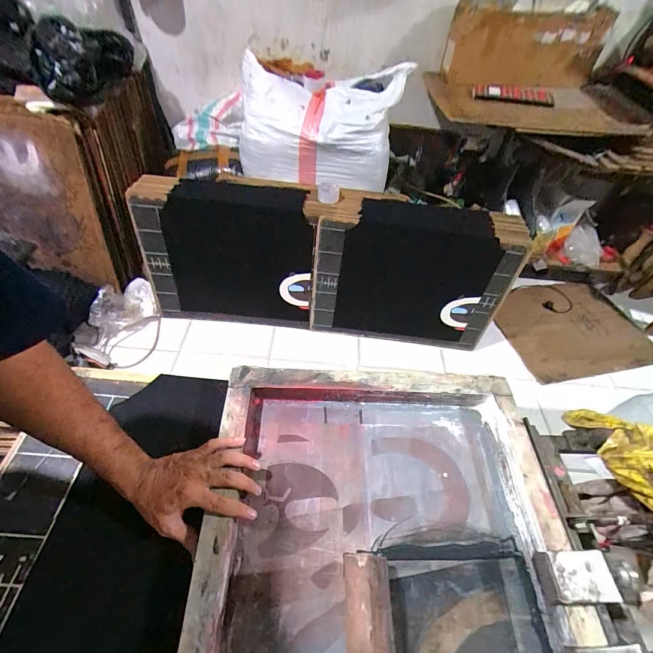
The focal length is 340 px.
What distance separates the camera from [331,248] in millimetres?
1384

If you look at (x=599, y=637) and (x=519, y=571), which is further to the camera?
(x=519, y=571)

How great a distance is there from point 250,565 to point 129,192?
4.362 ft

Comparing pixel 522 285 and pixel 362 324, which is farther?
pixel 522 285

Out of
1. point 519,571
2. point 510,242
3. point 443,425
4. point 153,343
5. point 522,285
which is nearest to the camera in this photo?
point 519,571

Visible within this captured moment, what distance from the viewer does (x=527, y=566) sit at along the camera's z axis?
46.4 centimetres

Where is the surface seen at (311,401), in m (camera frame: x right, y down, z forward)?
(-0.026, 0.129, 0.591)

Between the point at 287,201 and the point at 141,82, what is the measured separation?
94.3cm

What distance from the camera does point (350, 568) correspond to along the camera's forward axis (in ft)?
1.198

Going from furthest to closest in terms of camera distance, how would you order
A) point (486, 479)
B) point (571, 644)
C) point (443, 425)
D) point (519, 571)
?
1. point (443, 425)
2. point (486, 479)
3. point (519, 571)
4. point (571, 644)

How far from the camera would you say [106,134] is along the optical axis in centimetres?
147.8

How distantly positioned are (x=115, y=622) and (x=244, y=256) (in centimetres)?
121.0

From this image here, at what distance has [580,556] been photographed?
432mm

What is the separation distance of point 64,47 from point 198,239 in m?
0.738

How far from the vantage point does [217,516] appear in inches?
17.35

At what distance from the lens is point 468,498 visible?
20.18 inches

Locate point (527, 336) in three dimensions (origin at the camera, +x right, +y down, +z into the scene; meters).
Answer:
(1.053, 0.052, 1.806)

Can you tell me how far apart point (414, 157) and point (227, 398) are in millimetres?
2053

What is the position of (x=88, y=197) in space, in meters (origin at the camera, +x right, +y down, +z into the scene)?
(-0.946, -0.513, 1.370)

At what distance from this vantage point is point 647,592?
0.476 metres

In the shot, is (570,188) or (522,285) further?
(522,285)

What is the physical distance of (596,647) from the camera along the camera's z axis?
15.01 inches

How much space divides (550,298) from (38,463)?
235.7cm
